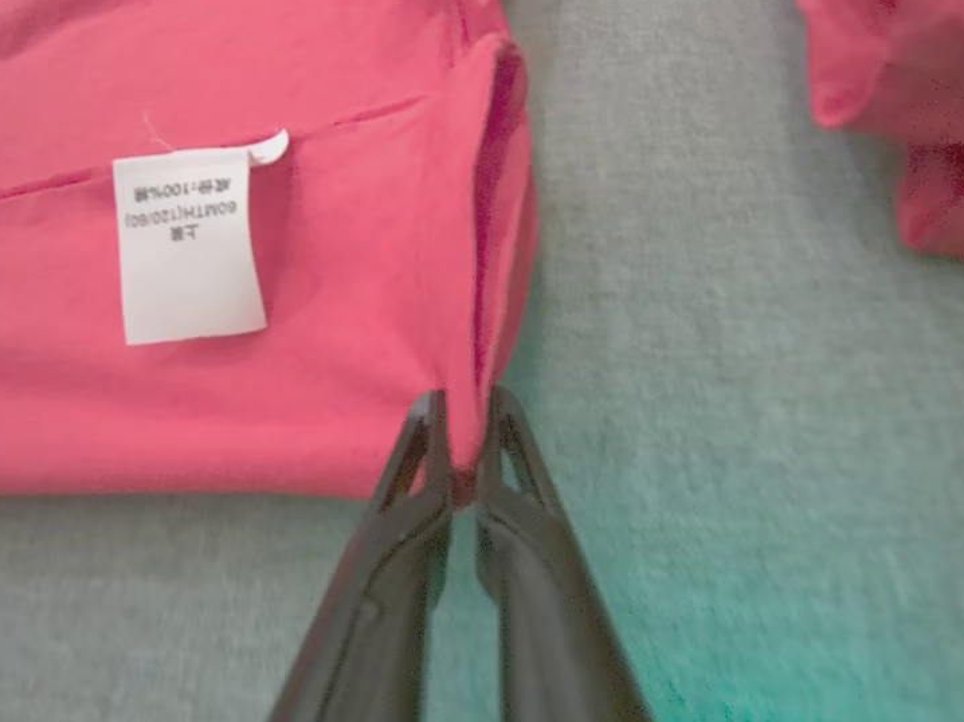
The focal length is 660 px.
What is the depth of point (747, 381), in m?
0.118
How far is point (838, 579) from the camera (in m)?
0.101
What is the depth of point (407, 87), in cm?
16.5
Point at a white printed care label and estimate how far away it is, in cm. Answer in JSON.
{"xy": [191, 279], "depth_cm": 12.4}
